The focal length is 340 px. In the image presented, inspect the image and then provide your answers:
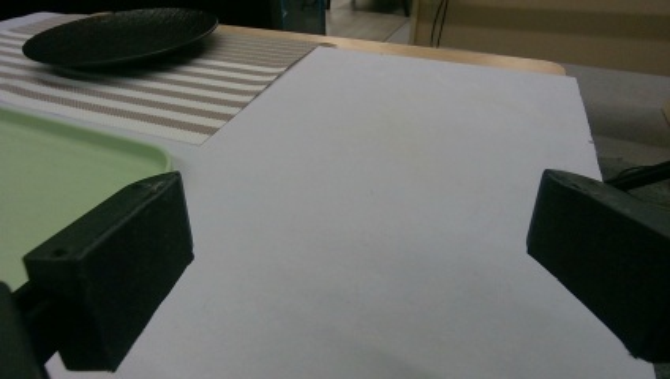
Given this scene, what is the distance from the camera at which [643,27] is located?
1.157 m

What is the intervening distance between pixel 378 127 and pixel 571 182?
0.199 metres

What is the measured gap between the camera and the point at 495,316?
5.87 inches

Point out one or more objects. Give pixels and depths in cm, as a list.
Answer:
- white sheet (411, 172): 22.7 cm

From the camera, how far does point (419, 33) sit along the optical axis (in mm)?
1435

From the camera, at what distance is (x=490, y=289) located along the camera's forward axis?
0.159 meters

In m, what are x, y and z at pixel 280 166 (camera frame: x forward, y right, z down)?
(0.236, -0.037, -0.016)

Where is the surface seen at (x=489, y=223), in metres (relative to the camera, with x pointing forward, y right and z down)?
(0.191, 0.086, 0.019)

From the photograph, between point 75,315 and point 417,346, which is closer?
point 75,315

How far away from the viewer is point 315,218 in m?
0.198

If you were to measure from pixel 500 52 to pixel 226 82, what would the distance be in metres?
1.348

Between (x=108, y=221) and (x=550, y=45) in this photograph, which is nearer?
(x=108, y=221)

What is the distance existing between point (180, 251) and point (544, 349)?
0.467 feet

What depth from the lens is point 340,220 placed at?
0.644 feet

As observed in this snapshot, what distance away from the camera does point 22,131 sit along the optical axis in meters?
0.270

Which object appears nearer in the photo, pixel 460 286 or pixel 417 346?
pixel 417 346

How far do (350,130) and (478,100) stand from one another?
12.3 centimetres

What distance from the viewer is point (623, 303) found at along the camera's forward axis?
67 millimetres
